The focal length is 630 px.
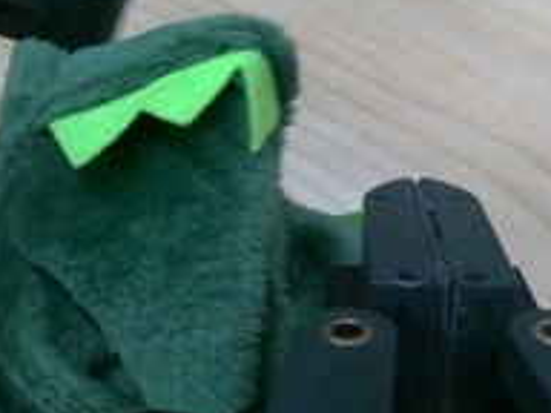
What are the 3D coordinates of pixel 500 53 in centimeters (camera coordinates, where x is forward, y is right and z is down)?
(21.3, 8.0, -5.5)

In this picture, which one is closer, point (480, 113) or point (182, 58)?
point (182, 58)

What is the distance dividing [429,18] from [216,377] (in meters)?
0.185

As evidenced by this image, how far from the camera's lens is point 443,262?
0.082 meters

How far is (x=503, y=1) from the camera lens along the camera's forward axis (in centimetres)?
22.7

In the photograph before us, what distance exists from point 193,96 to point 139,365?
0.040m

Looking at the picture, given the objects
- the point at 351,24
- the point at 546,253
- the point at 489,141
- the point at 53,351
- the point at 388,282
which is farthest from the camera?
the point at 351,24

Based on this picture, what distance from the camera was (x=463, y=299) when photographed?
0.250ft

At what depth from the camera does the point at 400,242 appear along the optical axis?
8.7 centimetres

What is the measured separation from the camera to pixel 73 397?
0.320 ft

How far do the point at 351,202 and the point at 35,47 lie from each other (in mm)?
97

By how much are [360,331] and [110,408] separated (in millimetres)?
46

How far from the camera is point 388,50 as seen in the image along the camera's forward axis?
0.230 metres

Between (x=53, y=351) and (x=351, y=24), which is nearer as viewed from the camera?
(x=53, y=351)

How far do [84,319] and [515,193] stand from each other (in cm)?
12.9

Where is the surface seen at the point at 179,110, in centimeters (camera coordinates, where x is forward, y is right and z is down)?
(9.4, -1.4, -1.4)

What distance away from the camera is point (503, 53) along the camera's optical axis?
212 millimetres

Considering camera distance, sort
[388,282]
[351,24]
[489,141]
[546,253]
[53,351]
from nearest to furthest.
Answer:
[388,282] < [53,351] < [546,253] < [489,141] < [351,24]

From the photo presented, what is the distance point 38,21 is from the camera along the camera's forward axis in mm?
168

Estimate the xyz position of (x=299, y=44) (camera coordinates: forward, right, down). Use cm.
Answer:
(24.8, 1.0, -6.5)

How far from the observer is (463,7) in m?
0.232

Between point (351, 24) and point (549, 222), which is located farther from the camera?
point (351, 24)

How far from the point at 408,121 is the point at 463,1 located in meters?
0.064
